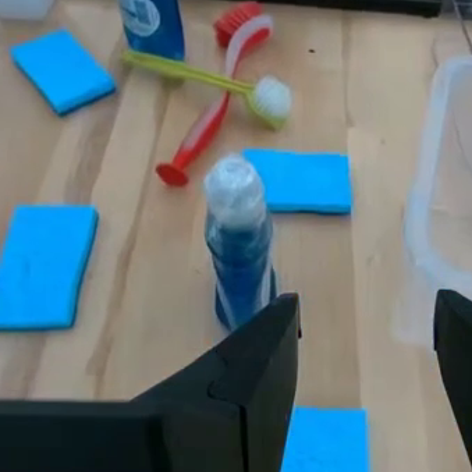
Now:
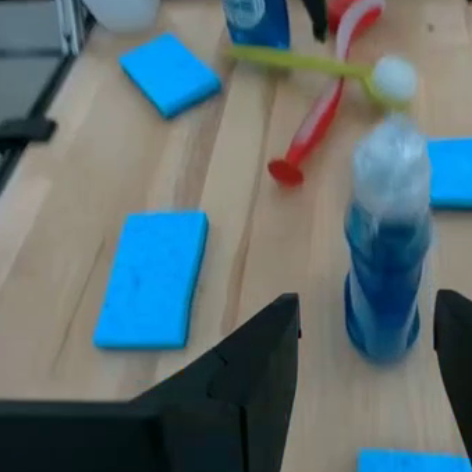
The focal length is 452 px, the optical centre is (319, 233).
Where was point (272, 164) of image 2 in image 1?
[159, 167]
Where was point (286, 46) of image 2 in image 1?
[180, 56]
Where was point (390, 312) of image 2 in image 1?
[239, 295]
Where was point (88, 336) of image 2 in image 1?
out of view
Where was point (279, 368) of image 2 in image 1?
on the gripper
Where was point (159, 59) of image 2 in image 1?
[53, 55]
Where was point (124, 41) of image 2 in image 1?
[16, 30]
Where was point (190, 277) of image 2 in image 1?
[78, 265]
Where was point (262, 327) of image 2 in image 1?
on the gripper
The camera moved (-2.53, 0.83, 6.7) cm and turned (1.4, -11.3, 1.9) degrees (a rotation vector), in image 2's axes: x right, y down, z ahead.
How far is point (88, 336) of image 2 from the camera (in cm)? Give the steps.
Same point in image 1: out of view, so can't triangulate
Depth ≈ 31.3 cm
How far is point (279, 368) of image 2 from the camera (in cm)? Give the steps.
Same point in image 1: it moves with the camera, so can't triangulate
Depth ≈ 7.9 cm
